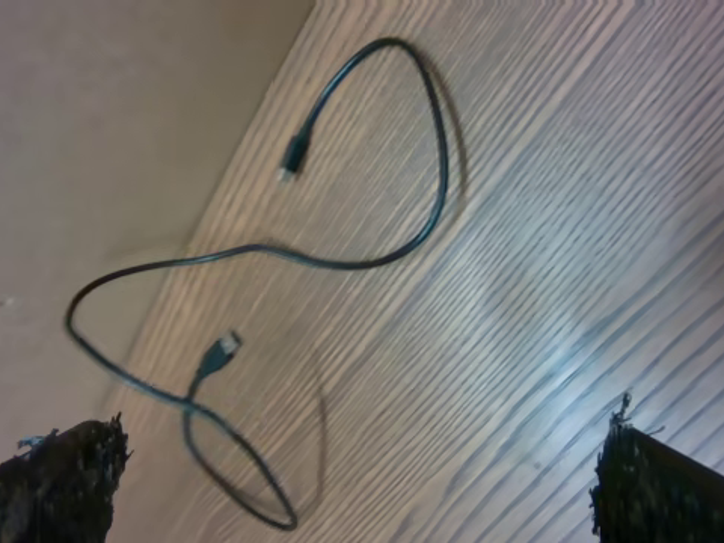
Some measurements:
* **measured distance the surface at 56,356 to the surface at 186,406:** 10.3 centimetres
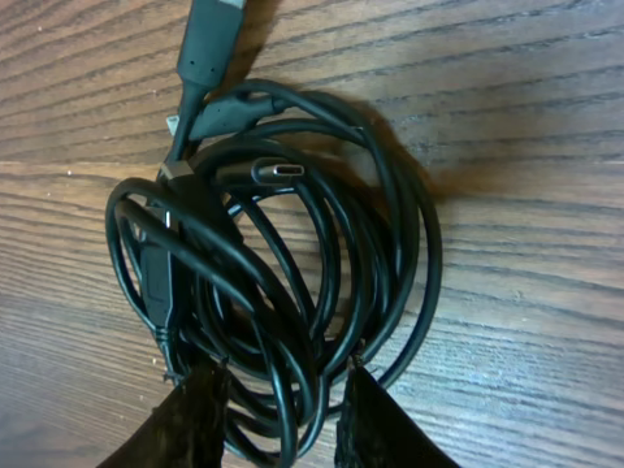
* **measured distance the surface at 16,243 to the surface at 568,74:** 24.3 centimetres
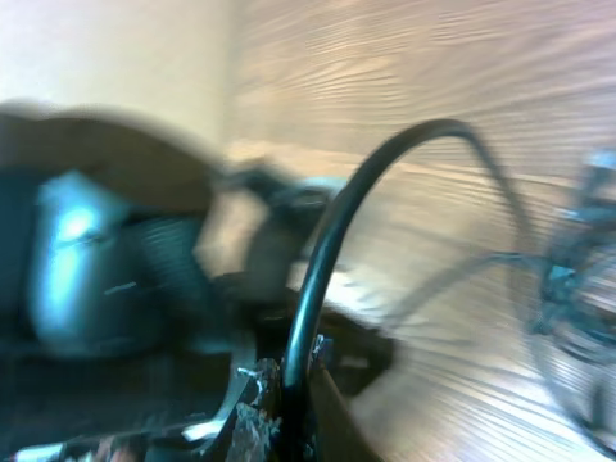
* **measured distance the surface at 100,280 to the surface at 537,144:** 36.0 centimetres
